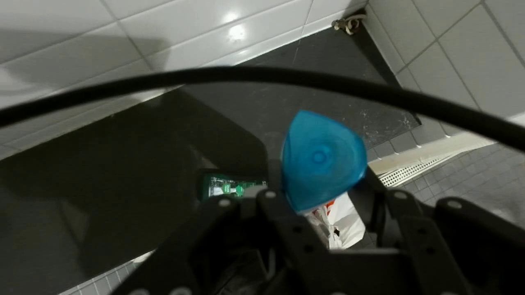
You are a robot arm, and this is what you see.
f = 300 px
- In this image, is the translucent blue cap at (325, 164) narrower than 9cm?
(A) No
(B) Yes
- B
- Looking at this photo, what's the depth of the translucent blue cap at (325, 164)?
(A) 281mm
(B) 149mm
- B
